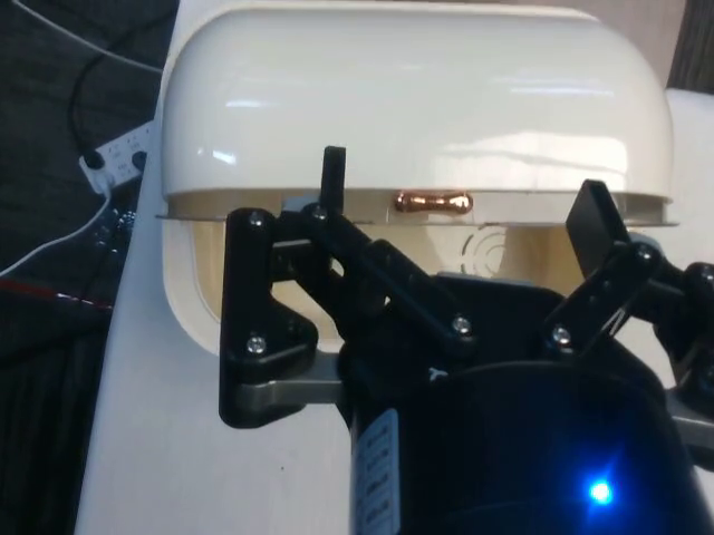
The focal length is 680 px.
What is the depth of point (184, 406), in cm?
65.0
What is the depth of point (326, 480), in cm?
65.3
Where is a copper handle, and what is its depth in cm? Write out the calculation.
Pixel: (434, 201)
Opposite edges: (394, 203), (472, 203)
Size in pixels = 472 - 394 = 78 px
True size ≈ 4.3 cm
Depth = focal length * true size / size in pixels = 680 * 4.3 / 78 = 37.5 cm
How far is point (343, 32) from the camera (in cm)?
39.5
